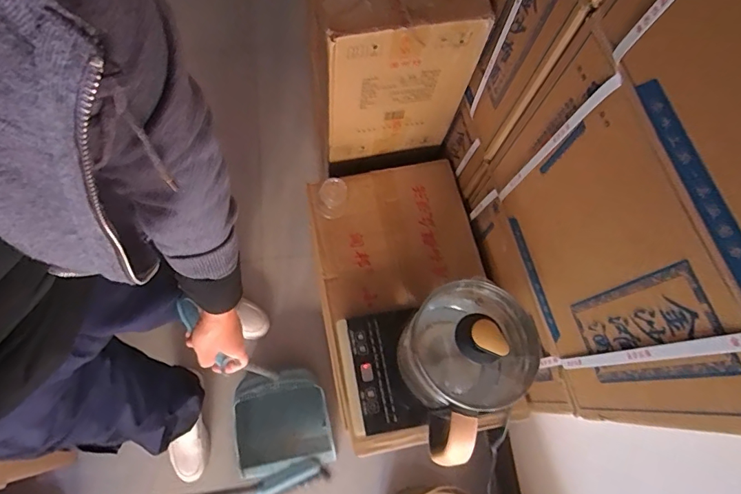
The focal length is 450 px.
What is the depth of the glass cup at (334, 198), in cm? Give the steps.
Edge pixels: (332, 178), (332, 219)
Actual size ~ 7.4 cm
Size in pixels = 219 - 178 = 41 px
Depth = focal length * actual size / size in pixels = 450 * 7.4 / 41 = 81.2 cm
